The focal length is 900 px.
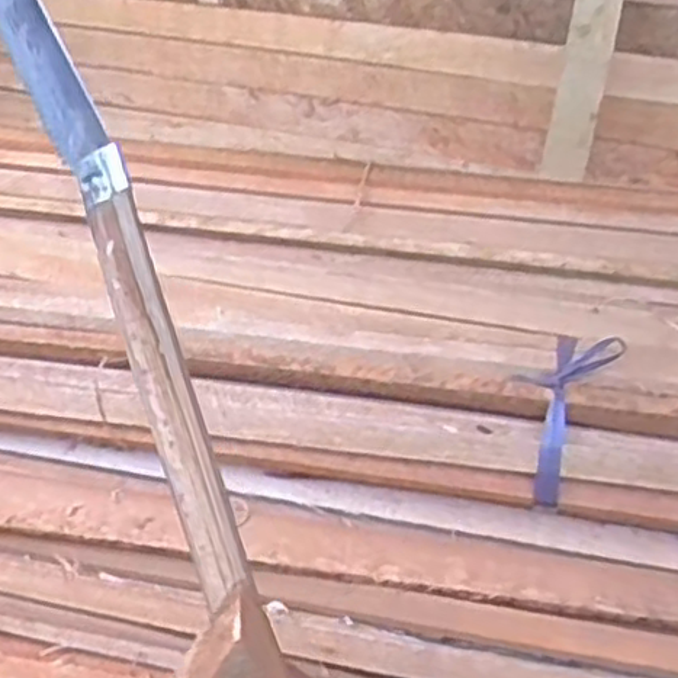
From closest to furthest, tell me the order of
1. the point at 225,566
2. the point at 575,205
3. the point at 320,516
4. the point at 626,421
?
1. the point at 225,566
2. the point at 626,421
3. the point at 320,516
4. the point at 575,205

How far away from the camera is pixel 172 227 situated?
1035 mm

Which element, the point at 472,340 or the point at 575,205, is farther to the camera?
the point at 575,205

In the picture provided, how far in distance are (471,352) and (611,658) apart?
27.5 centimetres

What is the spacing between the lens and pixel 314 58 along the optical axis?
3.946 ft

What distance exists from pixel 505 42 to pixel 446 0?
0.300 ft

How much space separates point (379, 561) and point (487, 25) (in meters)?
0.692

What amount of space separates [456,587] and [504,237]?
38.6 centimetres

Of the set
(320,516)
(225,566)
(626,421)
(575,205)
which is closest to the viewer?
(225,566)

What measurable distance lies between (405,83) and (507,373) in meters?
0.545

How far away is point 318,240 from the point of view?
3.309 feet

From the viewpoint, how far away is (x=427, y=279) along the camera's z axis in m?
0.968

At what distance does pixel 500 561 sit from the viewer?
0.772 m

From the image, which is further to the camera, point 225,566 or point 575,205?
point 575,205

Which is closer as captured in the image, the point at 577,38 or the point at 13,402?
the point at 13,402

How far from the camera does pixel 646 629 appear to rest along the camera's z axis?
0.716m

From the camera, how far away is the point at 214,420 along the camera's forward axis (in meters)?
0.822

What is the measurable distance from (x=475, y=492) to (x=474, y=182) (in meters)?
0.356

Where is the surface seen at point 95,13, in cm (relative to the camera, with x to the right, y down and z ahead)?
(-35.1, -46.5, 128.9)

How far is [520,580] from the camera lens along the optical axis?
0.752 metres

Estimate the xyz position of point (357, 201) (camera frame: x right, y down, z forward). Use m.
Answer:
(0.020, -0.151, 1.000)

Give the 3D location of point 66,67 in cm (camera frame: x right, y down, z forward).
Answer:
(-14.0, -13.9, 46.0)

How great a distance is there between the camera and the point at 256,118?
1258 mm
